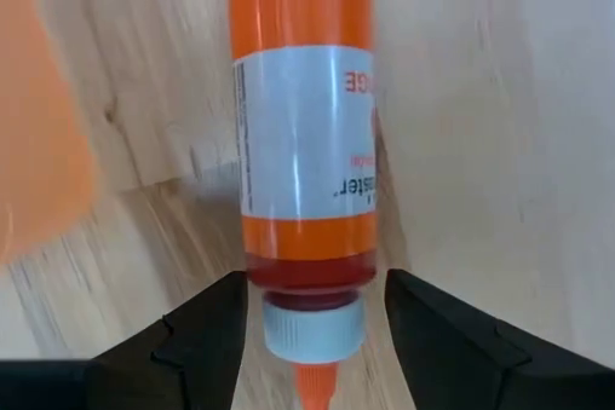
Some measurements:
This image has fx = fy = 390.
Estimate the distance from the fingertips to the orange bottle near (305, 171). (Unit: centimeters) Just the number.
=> 4
